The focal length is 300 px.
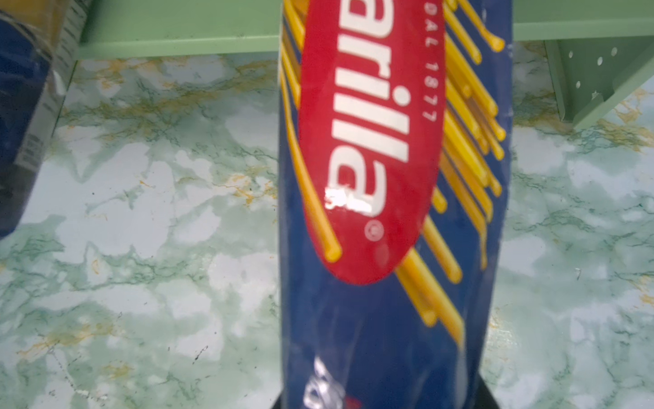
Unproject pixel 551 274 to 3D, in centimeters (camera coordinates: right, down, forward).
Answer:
(17.4, 5.1, 21.6)

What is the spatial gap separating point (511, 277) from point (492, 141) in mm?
205

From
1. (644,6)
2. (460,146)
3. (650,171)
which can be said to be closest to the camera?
(460,146)

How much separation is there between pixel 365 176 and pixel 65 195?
339mm

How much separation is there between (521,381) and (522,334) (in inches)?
1.13

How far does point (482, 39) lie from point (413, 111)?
2.4 cm

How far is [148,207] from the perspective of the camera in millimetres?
287

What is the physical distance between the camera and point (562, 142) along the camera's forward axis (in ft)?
0.771

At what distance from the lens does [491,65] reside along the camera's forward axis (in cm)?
6.1

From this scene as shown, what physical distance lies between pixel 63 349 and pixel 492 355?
32.3 centimetres

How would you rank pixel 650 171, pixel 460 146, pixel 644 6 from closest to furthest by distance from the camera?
pixel 460 146, pixel 644 6, pixel 650 171

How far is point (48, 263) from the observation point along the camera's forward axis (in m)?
0.290

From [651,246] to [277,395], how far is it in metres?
0.292

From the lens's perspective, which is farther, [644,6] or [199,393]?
[199,393]

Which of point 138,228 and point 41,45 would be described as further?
point 138,228

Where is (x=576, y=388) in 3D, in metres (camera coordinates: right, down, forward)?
(0.175, 0.120, 0.197)

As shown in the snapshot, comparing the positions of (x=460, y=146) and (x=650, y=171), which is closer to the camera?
(x=460, y=146)

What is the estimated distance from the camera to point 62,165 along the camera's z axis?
0.312m

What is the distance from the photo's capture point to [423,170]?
0.059 metres

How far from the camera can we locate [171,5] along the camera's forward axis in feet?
0.559

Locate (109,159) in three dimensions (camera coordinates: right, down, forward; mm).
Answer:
(-195, -40, 306)

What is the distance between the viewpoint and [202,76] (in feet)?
1.024

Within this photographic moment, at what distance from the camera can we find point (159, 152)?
299mm
